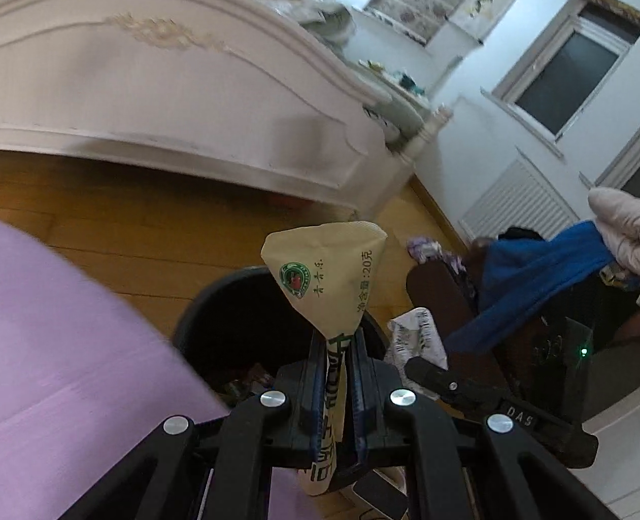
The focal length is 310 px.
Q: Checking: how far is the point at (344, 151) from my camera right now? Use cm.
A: 101.8cm
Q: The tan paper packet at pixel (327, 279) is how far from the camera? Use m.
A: 0.103m
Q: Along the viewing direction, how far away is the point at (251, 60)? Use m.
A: 0.675m
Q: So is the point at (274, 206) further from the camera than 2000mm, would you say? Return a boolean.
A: False
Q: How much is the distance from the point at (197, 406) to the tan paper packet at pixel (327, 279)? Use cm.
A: 10.7cm
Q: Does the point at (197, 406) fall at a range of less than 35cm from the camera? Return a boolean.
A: True
